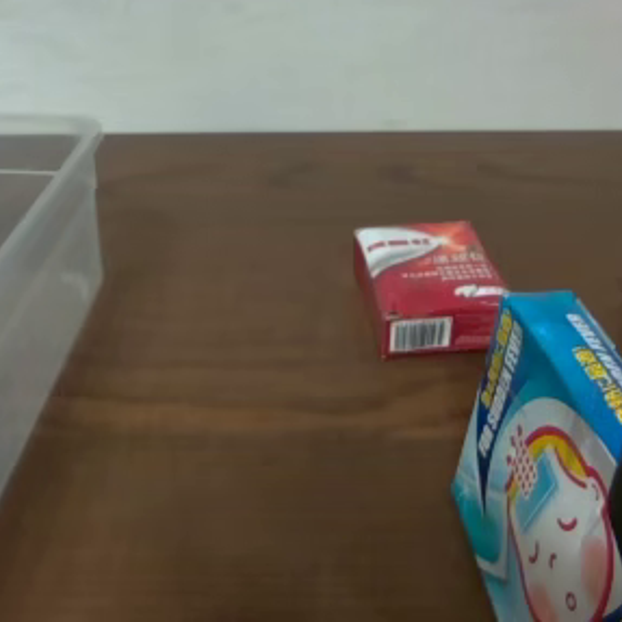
The blue box seen at (562, 471) is staying where it is; to get the red box seen at (428, 289) there, must it go farther from the camera or closer to it?

closer

Is the red box seen at (428, 289) narrow enough to grasp if the fingers open to 4 centimeters?

no

For reaching the blue box seen at (562, 471), does the red box seen at (428, 289) go up or down in the picture?

down

